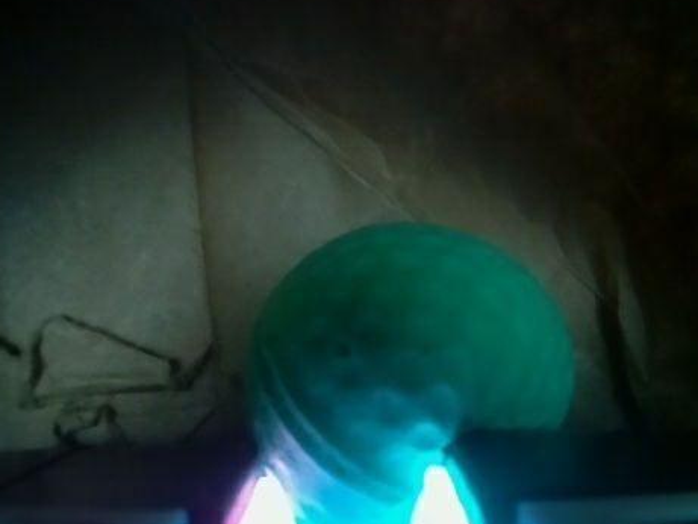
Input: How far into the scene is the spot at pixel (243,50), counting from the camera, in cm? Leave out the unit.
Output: 7.2
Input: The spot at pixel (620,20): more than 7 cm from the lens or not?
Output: yep
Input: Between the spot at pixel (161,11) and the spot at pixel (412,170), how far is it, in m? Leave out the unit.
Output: 0.042
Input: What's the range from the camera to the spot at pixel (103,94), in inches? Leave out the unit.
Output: 2.6
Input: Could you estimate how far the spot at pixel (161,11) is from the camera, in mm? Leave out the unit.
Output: 69
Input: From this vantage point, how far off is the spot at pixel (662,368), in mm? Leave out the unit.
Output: 84
